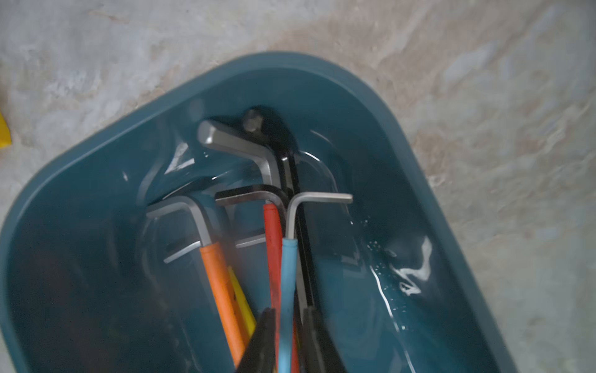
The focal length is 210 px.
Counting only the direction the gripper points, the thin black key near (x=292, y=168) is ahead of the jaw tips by 6.0 centimeters.
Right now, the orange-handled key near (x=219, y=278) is 5.3 centimeters from the gripper tips.
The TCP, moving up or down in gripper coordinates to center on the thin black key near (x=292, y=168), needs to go 4.4 centimeters up.
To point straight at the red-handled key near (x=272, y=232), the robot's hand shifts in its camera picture up.
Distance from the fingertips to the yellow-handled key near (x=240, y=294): 5.4 centimeters.
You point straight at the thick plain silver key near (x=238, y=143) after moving 2.4 centimeters left and 6.5 centimeters up.
